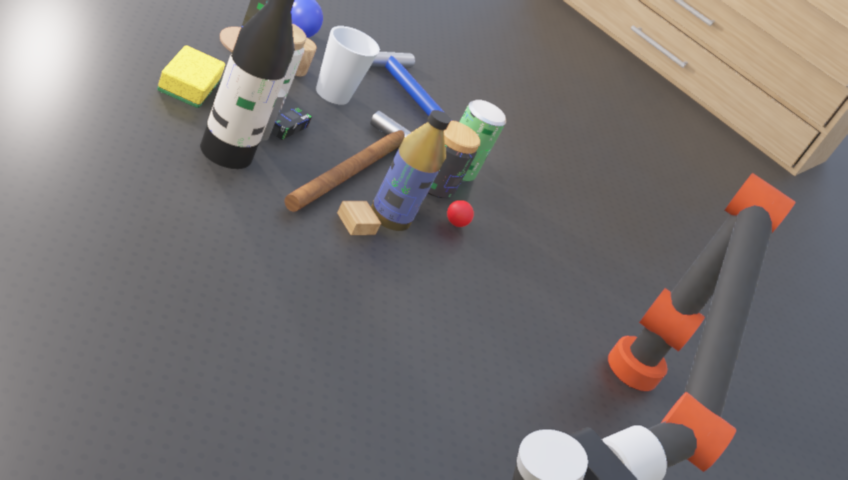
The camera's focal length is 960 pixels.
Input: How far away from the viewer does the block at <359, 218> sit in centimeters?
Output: 133 centimetres
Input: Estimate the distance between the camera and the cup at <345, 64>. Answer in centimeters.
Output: 154 centimetres
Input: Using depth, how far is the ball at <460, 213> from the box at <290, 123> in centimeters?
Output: 29 centimetres
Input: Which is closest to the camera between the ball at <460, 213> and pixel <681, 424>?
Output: pixel <681, 424>
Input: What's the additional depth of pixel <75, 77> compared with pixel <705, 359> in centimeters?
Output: 25 centimetres
